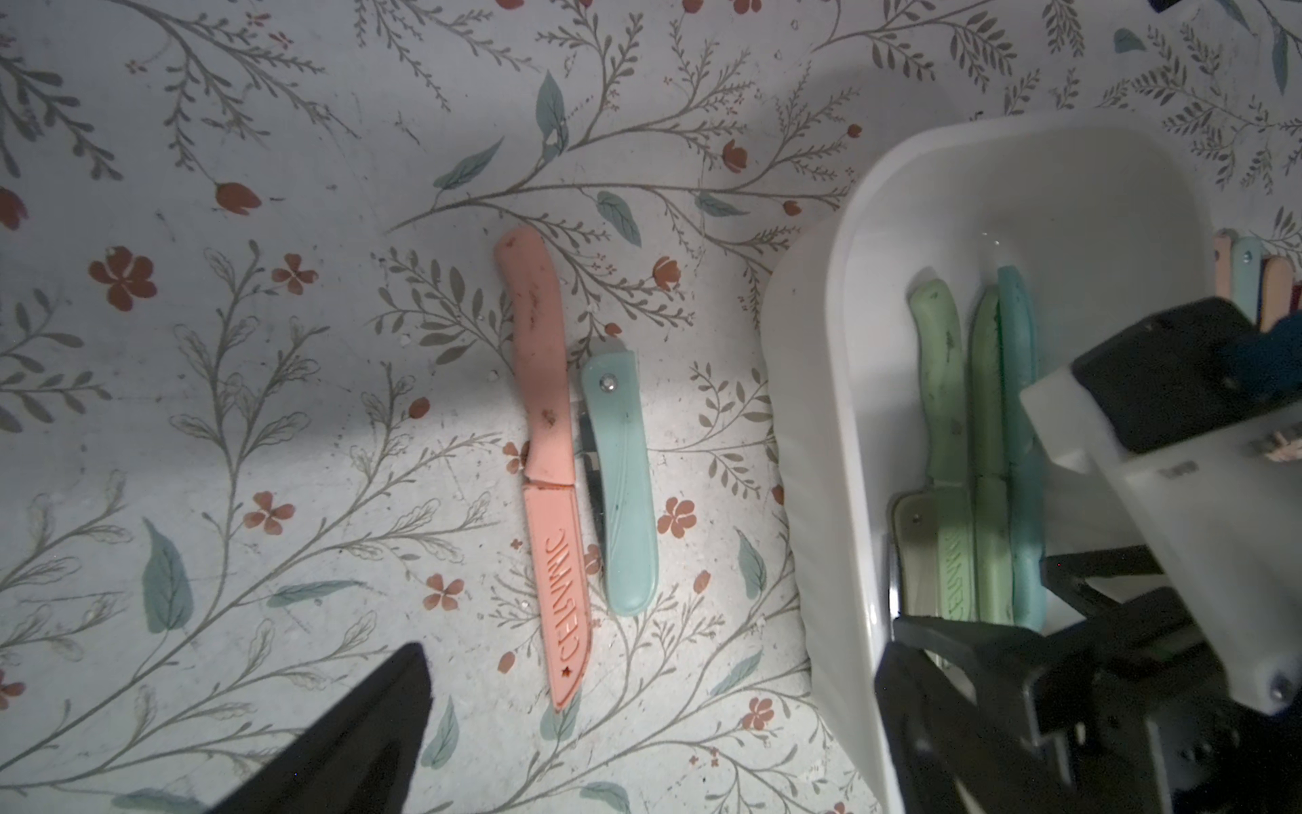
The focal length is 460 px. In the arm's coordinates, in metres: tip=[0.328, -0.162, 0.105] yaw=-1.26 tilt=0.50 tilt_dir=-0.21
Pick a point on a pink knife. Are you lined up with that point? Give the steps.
Pink knife: at (542, 437)
Going straight down, the gripper lands at: (593, 536)
Error right in the image ≈ -0.019 m
Error up in the image ≈ 0.036 m
Image right, in the arm's axes = (cos(yaw), sin(yaw)) = (cos(-1.26), sin(-1.26)) = (0.306, -0.952)
Image up, in the arm's axes = (-sin(yaw), cos(yaw)) = (0.952, 0.306)
Move = error right · image right + error up · image up = -0.019 · (0.306, -0.952) + 0.036 · (0.952, 0.306) = (0.028, 0.029) m
Target = tip + move = (0.328, -0.162) + (0.028, 0.029) = (0.356, -0.133) m
Distance to move = √(0.028² + 0.029²) = 0.040 m
Lined up (within 0.02 m)? 0.040 ≥ 0.02, so no
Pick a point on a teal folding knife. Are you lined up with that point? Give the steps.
Teal folding knife: at (623, 494)
Going straight down, the gripper lands at: (593, 536)
Error right in the image ≈ 0.011 m
Error up in the image ≈ 0.017 m
Image right, in the arm's axes = (cos(yaw), sin(yaw)) = (cos(-1.26), sin(-1.26)) = (0.306, -0.952)
Image up, in the arm's axes = (-sin(yaw), cos(yaw)) = (0.952, 0.306)
Move = error right · image right + error up · image up = 0.011 · (0.306, -0.952) + 0.017 · (0.952, 0.306) = (0.020, -0.005) m
Target = tip + move = (0.328, -0.162) + (0.020, -0.005) = (0.348, -0.167) m
Distance to move = √(0.020² + (-0.005)²) = 0.021 m
Lined up (within 0.02 m)? 0.021 ≥ 0.02, so no
